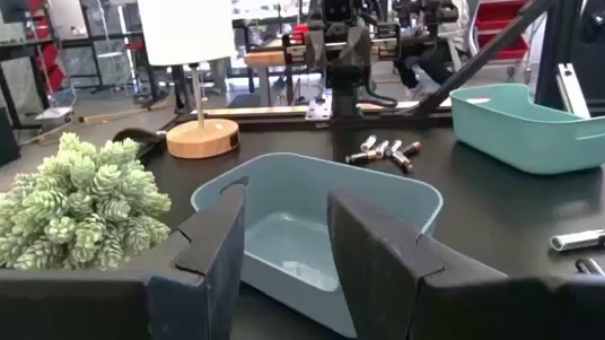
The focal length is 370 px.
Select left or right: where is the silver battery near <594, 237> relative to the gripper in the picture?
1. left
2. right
2. right
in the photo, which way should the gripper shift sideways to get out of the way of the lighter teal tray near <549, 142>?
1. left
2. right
1. left
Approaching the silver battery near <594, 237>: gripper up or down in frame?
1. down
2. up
1. down
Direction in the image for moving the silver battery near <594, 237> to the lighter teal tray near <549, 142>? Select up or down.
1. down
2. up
2. up
